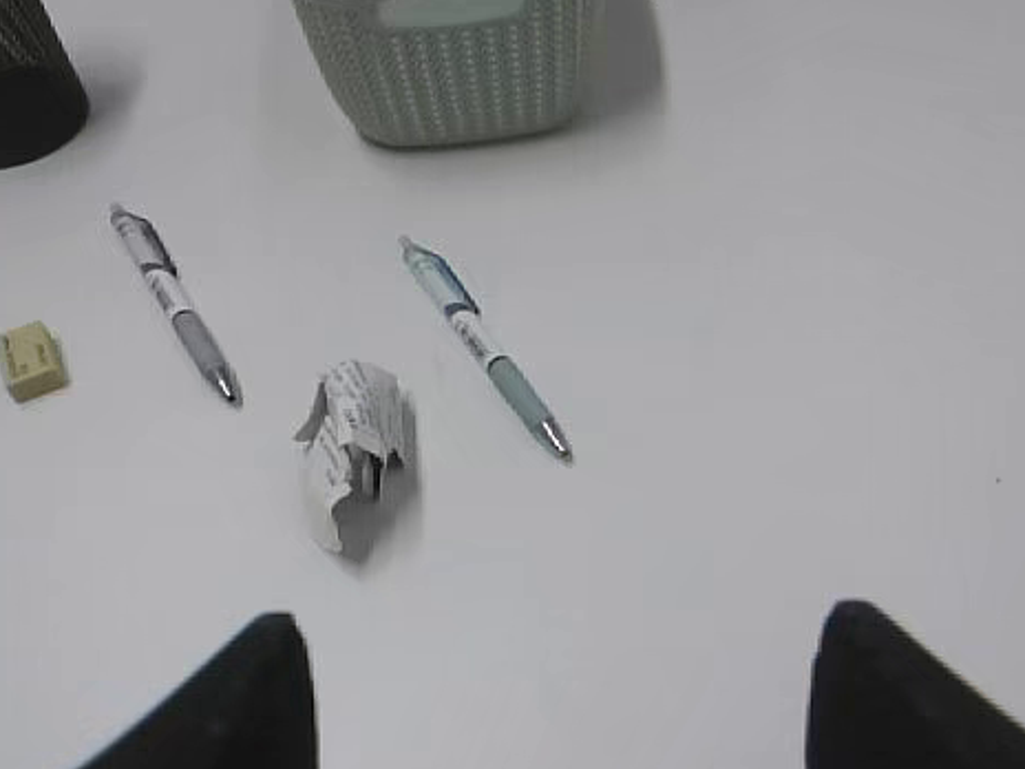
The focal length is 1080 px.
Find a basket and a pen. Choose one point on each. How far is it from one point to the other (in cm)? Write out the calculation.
Basket: pixel (436, 60), depth ≈ 49.0 cm
Pen: pixel (427, 266), depth ≈ 48.0 cm
Gap across the image ≈ 9.4 cm
Depth gap = 49.0 - 48.0 = 1.0 cm
Straight-line distance = sqrt(gap across the image^2 + depth gap^2) = sqrt(9.4^2 + 1.0^2) = 9.5 cm
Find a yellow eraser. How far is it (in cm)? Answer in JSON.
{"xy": [29, 359], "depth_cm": 45.3}
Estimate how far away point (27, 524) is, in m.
0.416
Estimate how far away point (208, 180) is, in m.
0.531
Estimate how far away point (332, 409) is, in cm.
39.8
